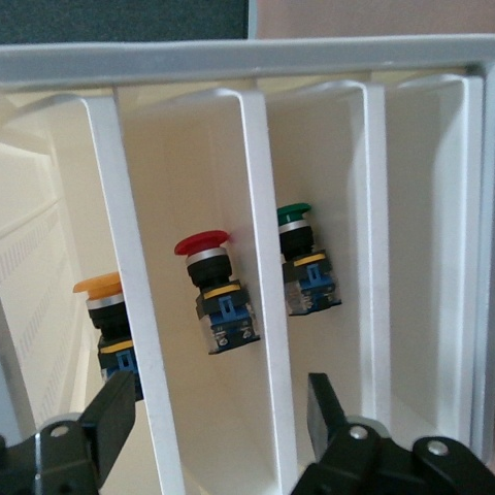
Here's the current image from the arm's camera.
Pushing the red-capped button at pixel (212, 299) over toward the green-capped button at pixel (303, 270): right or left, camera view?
right
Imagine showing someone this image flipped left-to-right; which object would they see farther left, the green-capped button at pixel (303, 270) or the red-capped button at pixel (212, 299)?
the green-capped button
